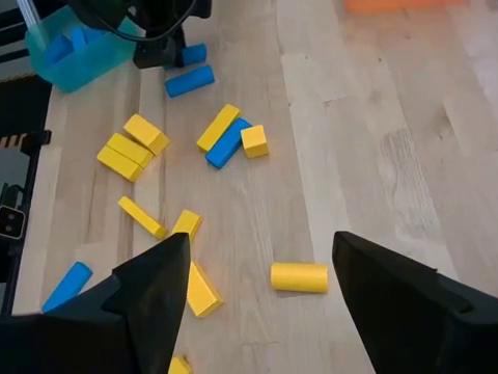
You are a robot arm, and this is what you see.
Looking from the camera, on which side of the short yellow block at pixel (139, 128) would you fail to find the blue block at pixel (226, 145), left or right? left
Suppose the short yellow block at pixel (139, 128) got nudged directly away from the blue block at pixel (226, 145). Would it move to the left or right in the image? left
